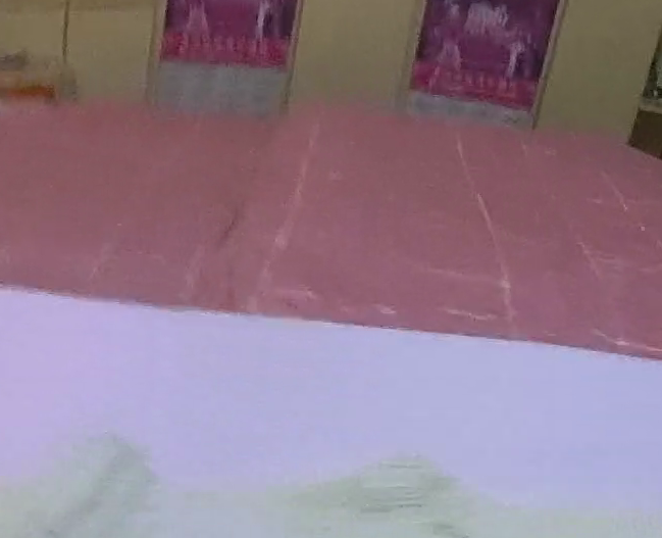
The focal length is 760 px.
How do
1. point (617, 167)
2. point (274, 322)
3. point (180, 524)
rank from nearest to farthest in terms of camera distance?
point (180, 524), point (274, 322), point (617, 167)

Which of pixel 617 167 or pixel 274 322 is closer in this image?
pixel 274 322

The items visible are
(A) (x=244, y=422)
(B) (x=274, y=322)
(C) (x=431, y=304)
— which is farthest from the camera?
(C) (x=431, y=304)

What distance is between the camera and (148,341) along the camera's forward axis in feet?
0.785

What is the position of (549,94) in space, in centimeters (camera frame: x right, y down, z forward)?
(63.7, -54.8, 225.5)

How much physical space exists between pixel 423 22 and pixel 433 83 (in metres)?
0.187

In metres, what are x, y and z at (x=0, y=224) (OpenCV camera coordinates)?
(-0.499, -0.087, 1.090)

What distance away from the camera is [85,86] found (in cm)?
220.0

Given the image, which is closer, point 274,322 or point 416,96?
point 274,322

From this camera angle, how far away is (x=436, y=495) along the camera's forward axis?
189 millimetres

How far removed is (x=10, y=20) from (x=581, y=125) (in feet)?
5.797

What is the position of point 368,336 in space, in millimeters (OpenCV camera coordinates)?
(13, 22, 258)

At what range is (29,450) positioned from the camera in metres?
0.187

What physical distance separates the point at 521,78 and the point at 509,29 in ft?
0.519

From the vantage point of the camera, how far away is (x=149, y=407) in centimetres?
21.0

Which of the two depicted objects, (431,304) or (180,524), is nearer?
(180,524)

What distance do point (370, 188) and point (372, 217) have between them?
0.132 metres

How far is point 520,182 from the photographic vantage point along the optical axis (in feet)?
4.509

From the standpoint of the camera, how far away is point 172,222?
113.6cm

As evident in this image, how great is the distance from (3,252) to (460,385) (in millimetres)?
913

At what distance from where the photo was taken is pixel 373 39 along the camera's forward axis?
86.19 inches

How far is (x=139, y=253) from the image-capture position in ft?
3.339

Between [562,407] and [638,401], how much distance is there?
31 mm
